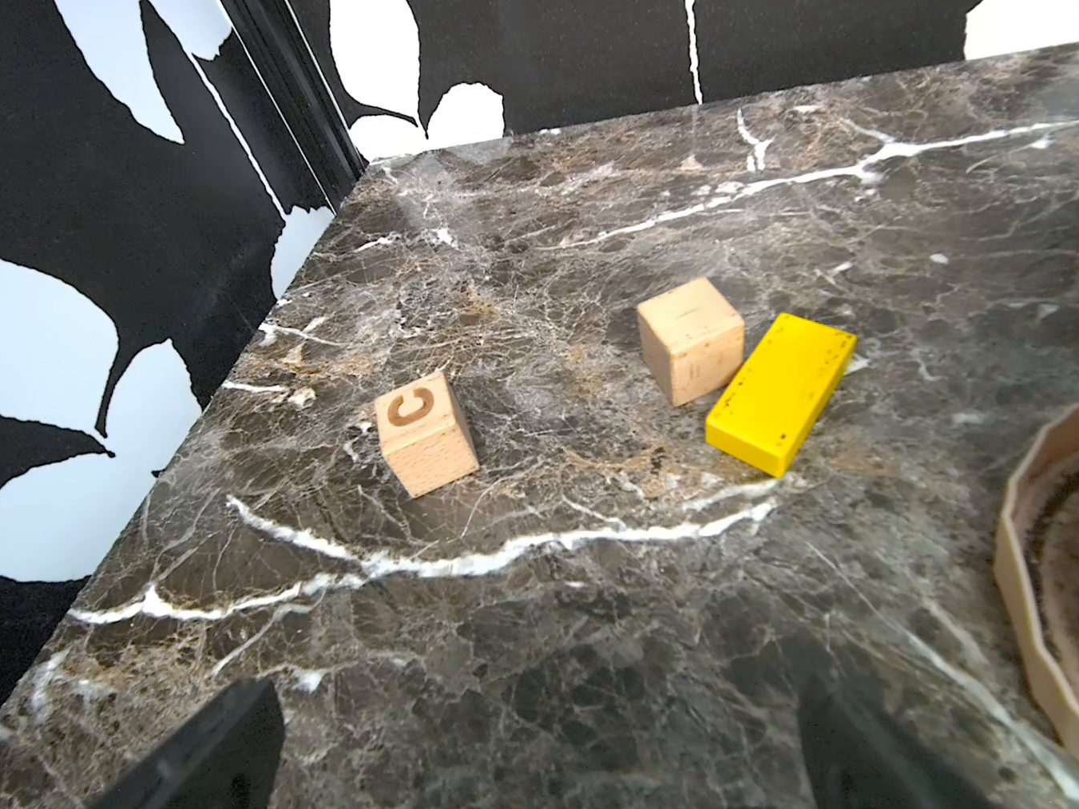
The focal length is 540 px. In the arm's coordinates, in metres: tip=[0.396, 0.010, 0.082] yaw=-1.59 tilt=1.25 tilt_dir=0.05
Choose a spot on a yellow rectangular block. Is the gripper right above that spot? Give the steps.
Yellow rectangular block: at (760, 420)
Where the gripper would land: (595, 784)
Offset right in the image ≈ 0.066 m
Offset up in the image ≈ 0.090 m
Image right, in the arm's axes = (cos(yaw), sin(yaw)) = (cos(-1.59), sin(-1.59)) = (-0.019, -1.000)
Image up, in the arm's axes = (-sin(yaw), cos(yaw)) = (1.000, -0.019)
Move = offset right × image right + offset up × image up = 0.066 × (-0.019, -1.000) + 0.090 × (1.000, -0.019) = (0.089, -0.068) m
Target = tip + move = (0.396, 0.010) + (0.089, -0.068) = (0.485, -0.058) m
Distance to move = √(0.089² + (-0.068)²) = 0.112 m
Lined up (within 0.02 m)? 0.112 ≥ 0.02, so no
